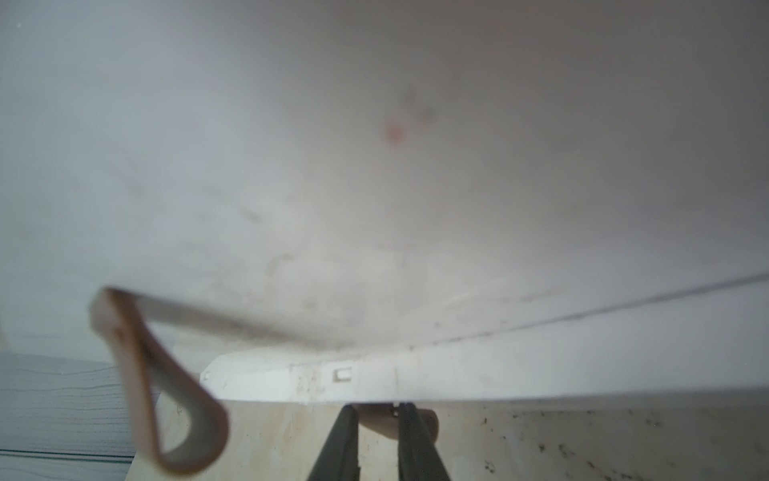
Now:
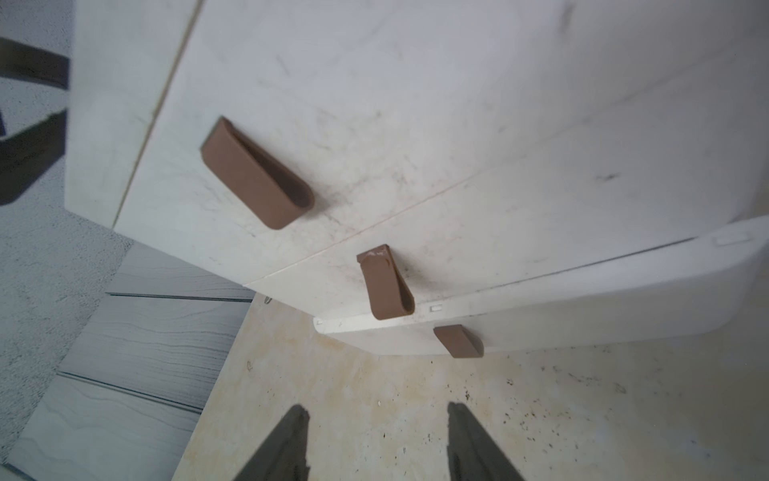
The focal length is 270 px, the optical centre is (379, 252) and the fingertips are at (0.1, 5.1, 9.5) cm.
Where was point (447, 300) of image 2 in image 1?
[361, 360]
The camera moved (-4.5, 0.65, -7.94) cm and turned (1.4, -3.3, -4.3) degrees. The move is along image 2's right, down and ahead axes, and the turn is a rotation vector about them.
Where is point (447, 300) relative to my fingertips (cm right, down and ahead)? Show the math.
In image 1: (361, 360)
Lens distortion: small
With the camera's turn undone = (361, 360) rotated by (-1.4, 3.3, 4.3) degrees = (368, 366)
Shift in x = 368 − 447 = -79 px
Pixels from centre = 368 − 379 = -11 px
Depth = (focal length × move right − pixels from centre × move ahead) / shift = (270 × (-4.5) − (-11) × (-7.94)) / (-79) = (-1215 − 87.34) / (-79) = -1302.34 / (-79) = 16.5 cm
Right of the camera ≈ 4.2 cm
Down from the camera ≈ 2.8 cm
Offset = (right, down, depth) − fingertips = (4.2, 2.8, 16.5) − (0.1, 5.1, 9.5) = (4.1, -2.3, 7.0) cm
Is that point where the fingertips would close? no
